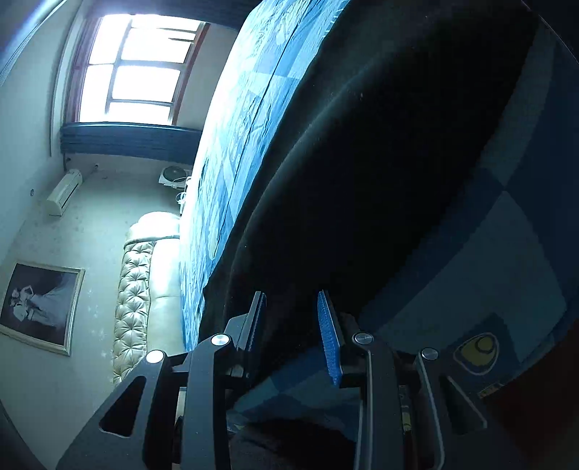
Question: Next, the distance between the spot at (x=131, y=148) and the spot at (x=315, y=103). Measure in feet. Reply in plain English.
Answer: Looks like 11.2 feet.

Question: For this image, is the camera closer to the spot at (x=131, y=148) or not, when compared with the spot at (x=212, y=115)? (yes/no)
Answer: No.

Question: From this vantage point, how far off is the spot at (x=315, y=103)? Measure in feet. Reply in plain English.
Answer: 0.5 feet from the camera.

